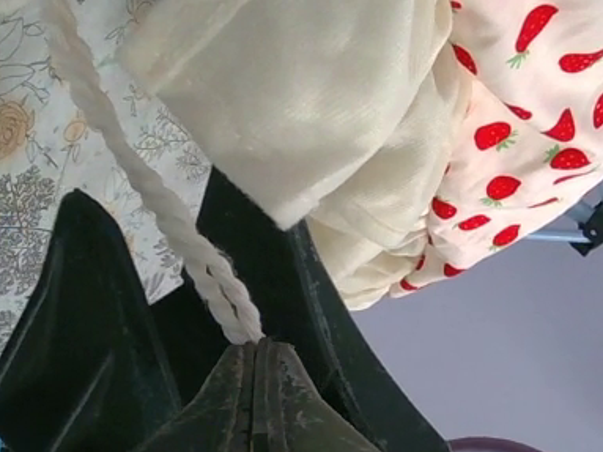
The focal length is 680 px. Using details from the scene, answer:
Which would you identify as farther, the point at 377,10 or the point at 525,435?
the point at 525,435

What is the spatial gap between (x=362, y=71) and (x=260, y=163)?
0.090 feet

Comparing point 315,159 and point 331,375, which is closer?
point 315,159

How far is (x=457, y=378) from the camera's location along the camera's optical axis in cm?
86.8

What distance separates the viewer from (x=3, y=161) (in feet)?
0.921

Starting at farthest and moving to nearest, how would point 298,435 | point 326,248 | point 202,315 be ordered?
point 326,248
point 202,315
point 298,435

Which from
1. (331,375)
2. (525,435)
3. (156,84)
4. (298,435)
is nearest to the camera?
(298,435)

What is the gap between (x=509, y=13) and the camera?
0.199m

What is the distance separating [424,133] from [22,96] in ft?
0.521

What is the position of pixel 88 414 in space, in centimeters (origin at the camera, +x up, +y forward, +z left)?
(-4.7, 16.3, 5.3)

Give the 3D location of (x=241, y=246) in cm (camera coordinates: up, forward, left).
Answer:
(-0.6, 18.3, 1.6)

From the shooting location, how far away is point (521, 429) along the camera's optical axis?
2.763 feet

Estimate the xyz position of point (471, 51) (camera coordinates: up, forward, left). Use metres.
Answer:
(0.055, 0.219, -0.053)

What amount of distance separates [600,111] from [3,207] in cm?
25.7

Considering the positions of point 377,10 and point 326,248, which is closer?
point 377,10

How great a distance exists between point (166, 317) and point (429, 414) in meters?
0.704

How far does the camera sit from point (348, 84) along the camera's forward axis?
0.138 meters

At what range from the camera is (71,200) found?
0.443ft

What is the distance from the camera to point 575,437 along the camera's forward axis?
83.4cm

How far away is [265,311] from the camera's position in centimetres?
18.3

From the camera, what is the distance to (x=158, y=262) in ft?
1.511

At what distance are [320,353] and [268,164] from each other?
6.2cm

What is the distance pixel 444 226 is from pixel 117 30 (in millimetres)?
188
